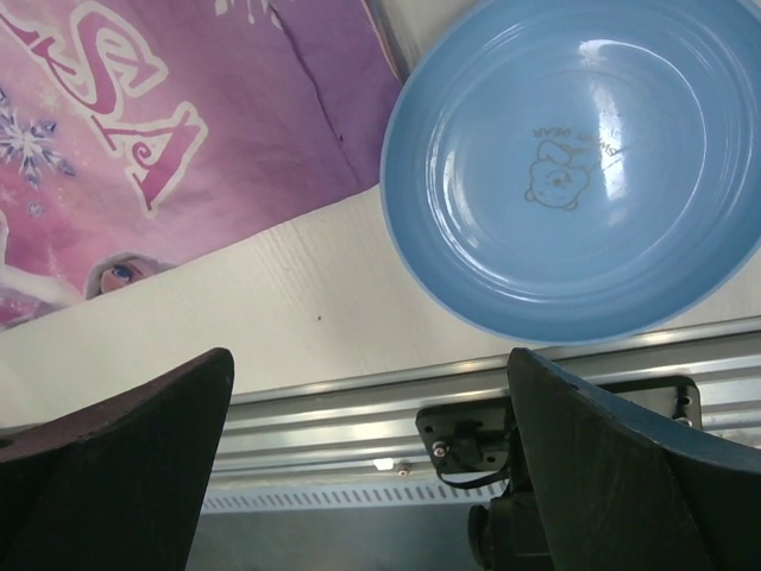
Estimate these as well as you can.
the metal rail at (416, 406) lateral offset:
1.3 inches to the right
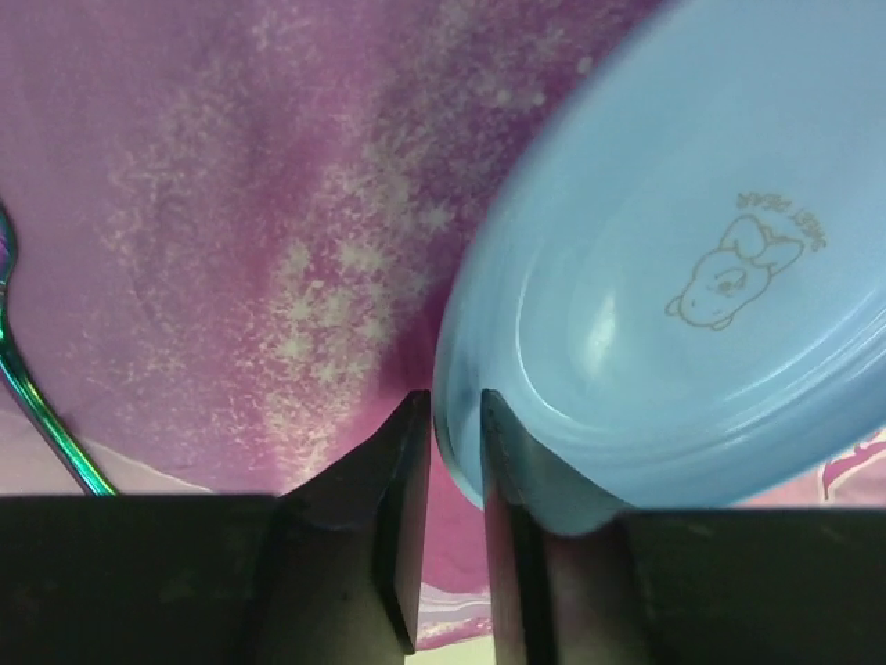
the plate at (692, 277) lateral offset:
2.7 inches to the right
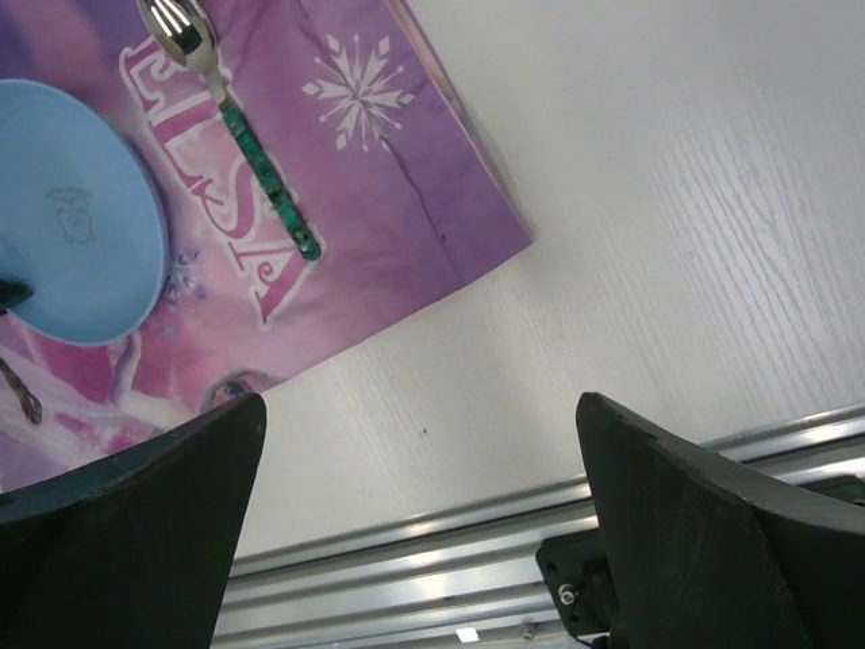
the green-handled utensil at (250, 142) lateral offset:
4.7 inches to the left
